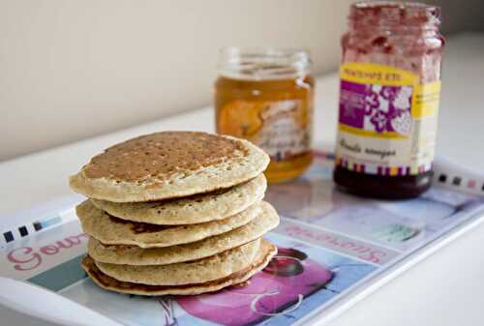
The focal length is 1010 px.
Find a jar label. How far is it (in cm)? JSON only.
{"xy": [385, 120], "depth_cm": 64.8}
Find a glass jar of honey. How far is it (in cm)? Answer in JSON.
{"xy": [268, 104], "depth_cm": 67.9}
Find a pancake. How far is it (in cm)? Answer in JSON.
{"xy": [169, 166], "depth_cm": 54.9}
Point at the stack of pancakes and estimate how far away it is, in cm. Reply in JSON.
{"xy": [176, 213], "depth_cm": 52.1}
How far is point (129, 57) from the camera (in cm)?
80.7
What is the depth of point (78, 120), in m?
0.786
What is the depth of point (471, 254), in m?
0.580
